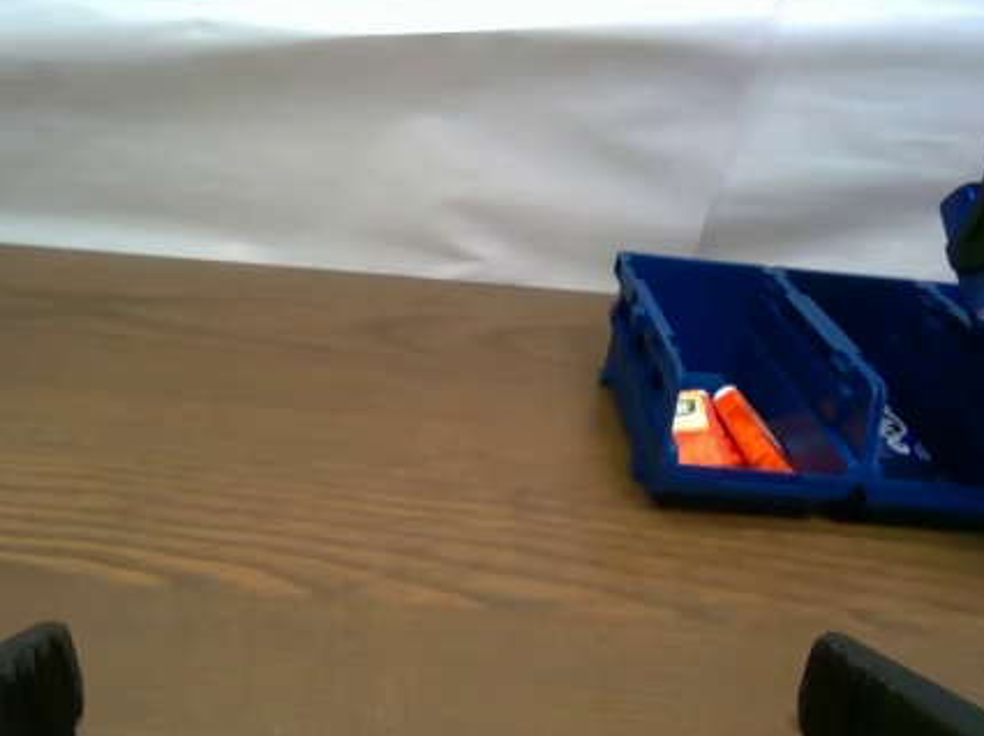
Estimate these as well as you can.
Determine whether the tray at [858, 423] is positioned to the right of the gripper in the frame.
[A] Yes
[B] No
[A] Yes
Compute the distance along the gripper's forward axis from the finger tips to the tray at [858, 423].
[A] 52 cm
[B] 26 cm
[C] 13 cm
[D] 7 cm
[B] 26 cm
